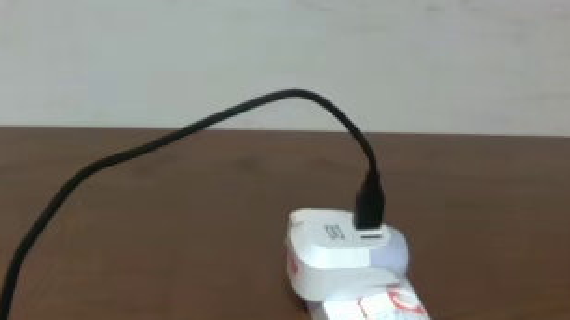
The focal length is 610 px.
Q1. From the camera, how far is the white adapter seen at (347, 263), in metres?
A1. about 0.340 metres

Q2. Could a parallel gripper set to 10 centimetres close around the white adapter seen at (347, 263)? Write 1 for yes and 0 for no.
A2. 1

